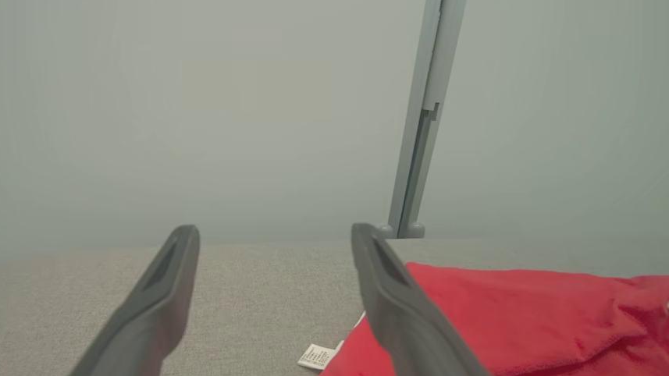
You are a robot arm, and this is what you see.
The surface at 241,151 is farther from the camera than the garment located at 524,348 by 0.444 meters.
The distance from the camera to the surface at 256,161 is 0.730 meters.
In camera coordinates, the surface at 312,249 has a depth of 0.497 meters.
In the real scene, the surface at 241,151 and the garment located at 524,348 are separated by 0.567 meters, point to point.
Along the camera's viewing axis, the surface at 102,286 is 0.374 meters out.
